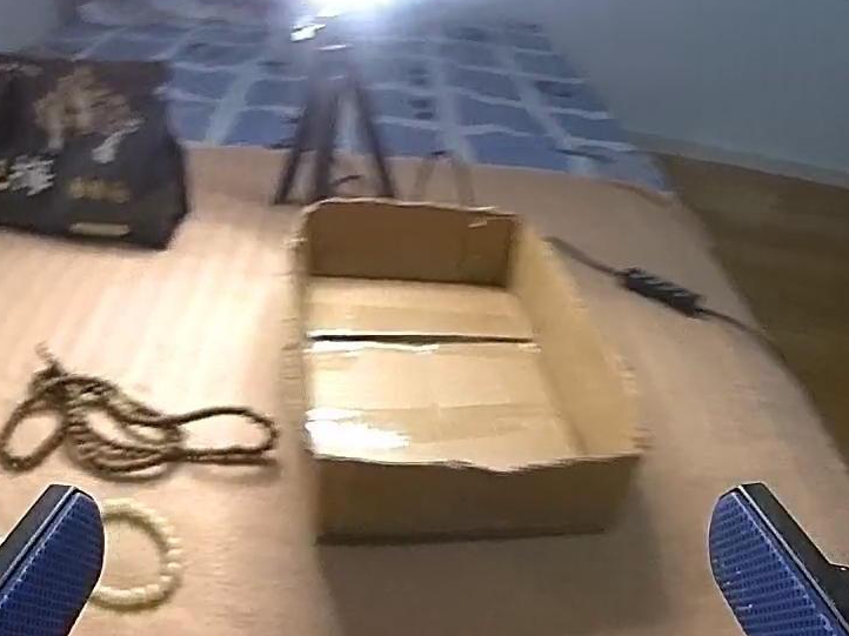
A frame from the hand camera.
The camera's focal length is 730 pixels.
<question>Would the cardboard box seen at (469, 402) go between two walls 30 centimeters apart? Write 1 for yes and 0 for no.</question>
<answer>1</answer>
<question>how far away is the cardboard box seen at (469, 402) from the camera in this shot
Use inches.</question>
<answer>17.3 inches</answer>
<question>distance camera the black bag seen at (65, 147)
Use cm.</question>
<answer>53.1 centimeters</answer>
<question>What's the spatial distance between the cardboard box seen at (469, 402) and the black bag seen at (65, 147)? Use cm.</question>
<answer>37.4 centimeters</answer>
